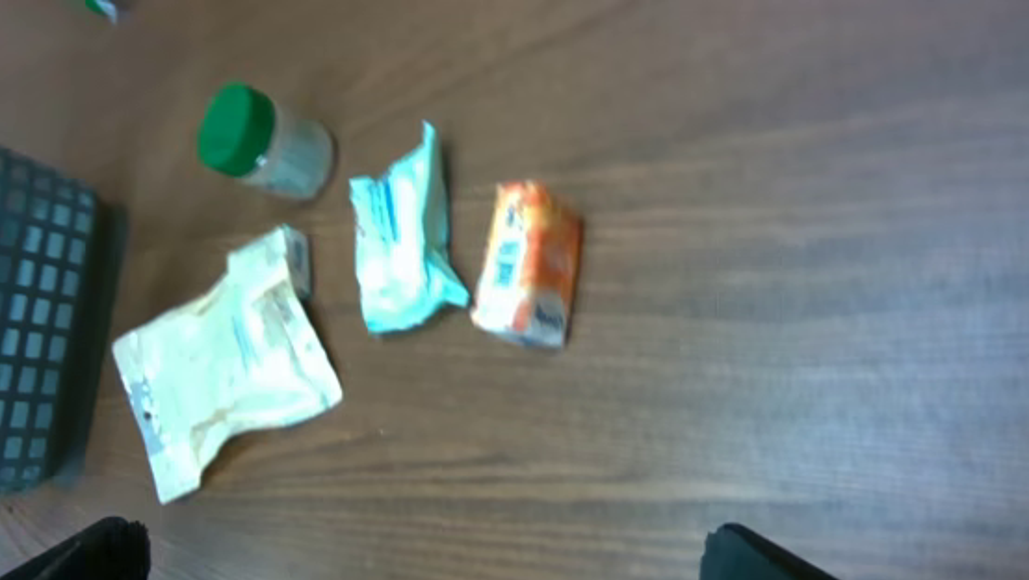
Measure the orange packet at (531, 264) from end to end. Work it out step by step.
True span ~ 7.6 cm
Edge pixels: (515, 341), (547, 190)
Span in pixels = sqrt((547 - 515)**2 + (341 - 190)**2) = 154 px
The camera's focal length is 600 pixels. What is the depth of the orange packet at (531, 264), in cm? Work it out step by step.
Distance = focal length * true span / span in pixels = 600 * 7.6 / 154 = 29.6 cm
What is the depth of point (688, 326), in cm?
28.6
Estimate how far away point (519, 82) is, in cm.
37.7
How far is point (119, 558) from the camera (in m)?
0.09
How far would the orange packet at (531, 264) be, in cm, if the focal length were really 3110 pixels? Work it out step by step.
Distance = focal length * true span / span in pixels = 3110 * 7.6 / 154 = 153.5 cm
